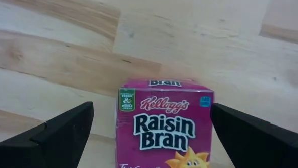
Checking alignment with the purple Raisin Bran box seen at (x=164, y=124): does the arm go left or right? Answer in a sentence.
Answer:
To reach the purple Raisin Bran box seen at (x=164, y=124), the hand has to go right.
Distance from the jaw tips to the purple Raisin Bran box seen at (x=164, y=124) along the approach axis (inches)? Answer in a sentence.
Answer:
The forward offset of the purple Raisin Bran box seen at (x=164, y=124) from the gripper's fingertips along the tool axis is 0.4 inches.
